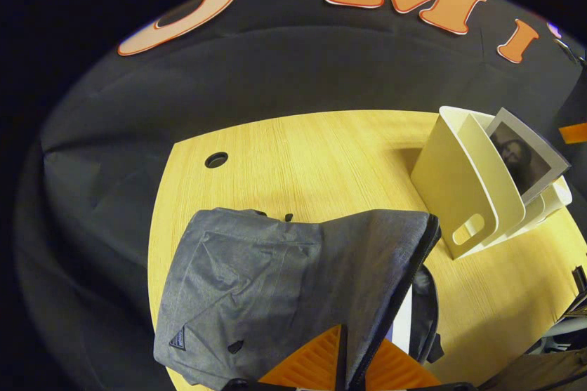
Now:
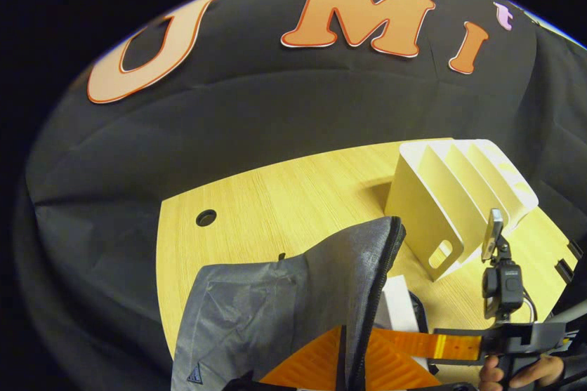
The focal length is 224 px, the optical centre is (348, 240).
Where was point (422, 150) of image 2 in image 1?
[462, 120]
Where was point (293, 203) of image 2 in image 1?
[313, 155]
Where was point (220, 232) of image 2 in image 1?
[228, 175]
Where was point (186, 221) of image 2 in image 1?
[195, 162]
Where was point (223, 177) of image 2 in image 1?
[242, 123]
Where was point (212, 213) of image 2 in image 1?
[224, 155]
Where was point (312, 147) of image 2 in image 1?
[342, 102]
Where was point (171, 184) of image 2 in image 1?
[187, 127]
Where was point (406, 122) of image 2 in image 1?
[445, 94]
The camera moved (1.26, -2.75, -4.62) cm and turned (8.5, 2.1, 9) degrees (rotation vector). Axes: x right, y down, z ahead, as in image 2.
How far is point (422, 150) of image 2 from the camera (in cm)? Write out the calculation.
Same point in image 1: (462, 120)
Lens distortion: too large to triangulate
Estimated depth ≈ 43.3 cm
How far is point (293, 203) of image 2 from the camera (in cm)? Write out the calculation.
Same point in image 1: (313, 155)
Lens distortion: too large to triangulate
Estimated depth ≈ 52.7 cm
